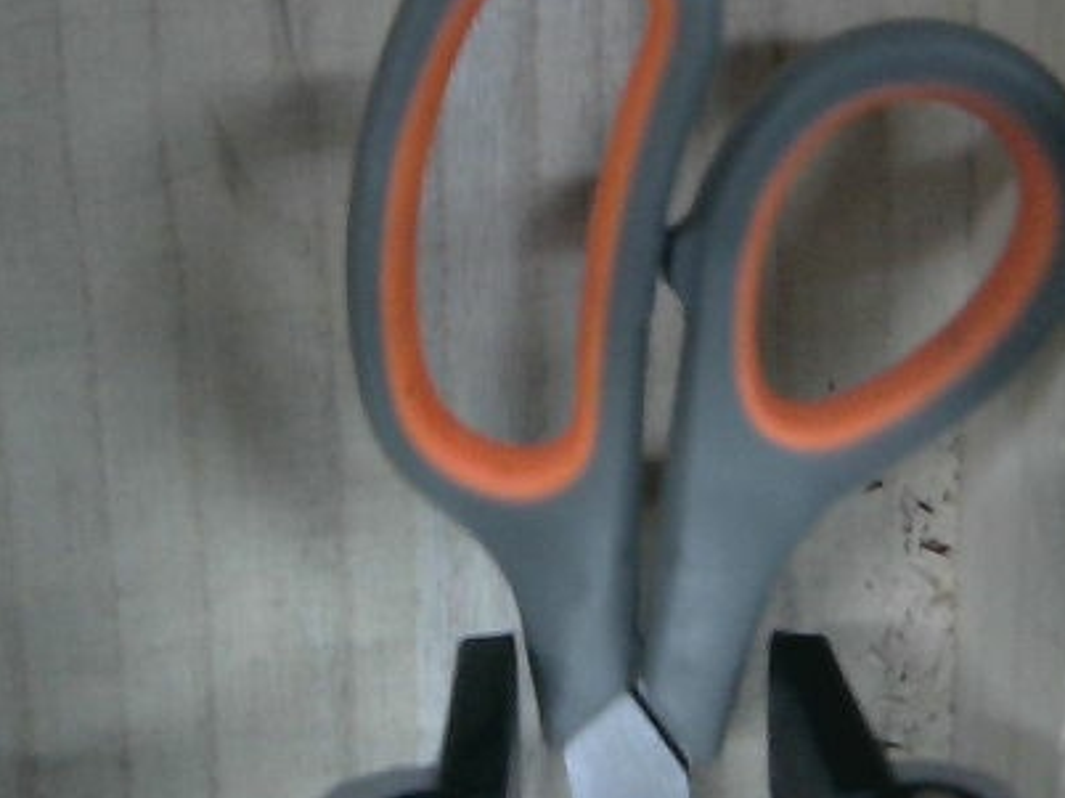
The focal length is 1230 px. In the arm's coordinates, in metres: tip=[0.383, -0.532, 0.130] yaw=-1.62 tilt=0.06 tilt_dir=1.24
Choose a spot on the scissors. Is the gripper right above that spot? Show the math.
Scissors: pixel (634, 706)
Spot straight below the gripper: (639, 711)
Offset right in the image: about 0.000 m
Offset up in the image: about 0.008 m
Image right, in the arm's axes = (cos(yaw), sin(yaw)) = (cos(-1.62), sin(-1.62)) = (-0.049, -0.999)
Image up, in the arm's axes = (-sin(yaw), cos(yaw)) = (0.999, -0.049)
Move = offset right * image right + offset up * image up = 0.000 * (-0.049, -0.999) + 0.008 * (0.999, -0.049) = (0.008, 0.000) m
Goal = tip + move = (0.383, -0.532) + (0.008, 0.000) = (0.391, -0.532) m
Distance to move = sqrt(0.008^2 + 0.000^2) = 0.008 m
Lined up (within 0.02 m)? 0.008 < 0.02, so yes
